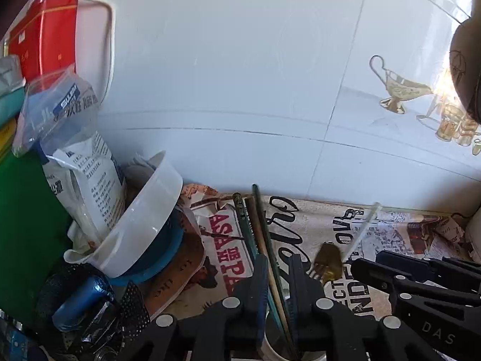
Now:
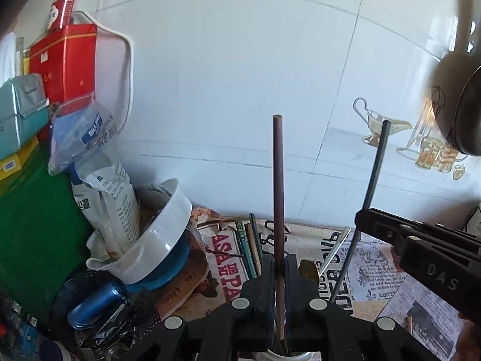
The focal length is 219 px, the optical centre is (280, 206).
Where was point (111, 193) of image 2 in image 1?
[84, 170]
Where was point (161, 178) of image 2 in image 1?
[149, 152]
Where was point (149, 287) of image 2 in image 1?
[137, 279]
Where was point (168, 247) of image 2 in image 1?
[154, 233]
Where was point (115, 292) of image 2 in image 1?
[99, 289]
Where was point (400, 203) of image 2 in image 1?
[418, 177]
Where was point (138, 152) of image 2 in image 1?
[123, 126]
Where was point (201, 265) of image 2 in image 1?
[196, 251]
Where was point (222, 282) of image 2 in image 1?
[221, 270]
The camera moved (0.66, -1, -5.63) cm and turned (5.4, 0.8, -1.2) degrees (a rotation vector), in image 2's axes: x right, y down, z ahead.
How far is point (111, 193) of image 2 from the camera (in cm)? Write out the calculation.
Same point in image 1: (84, 170)
Lens distortion: too large to triangulate
Estimated depth ≈ 20.5 cm
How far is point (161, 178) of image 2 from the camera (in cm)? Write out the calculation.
Same point in image 1: (149, 152)
Lens distortion: too large to triangulate
Estimated depth ≈ 37.4 cm
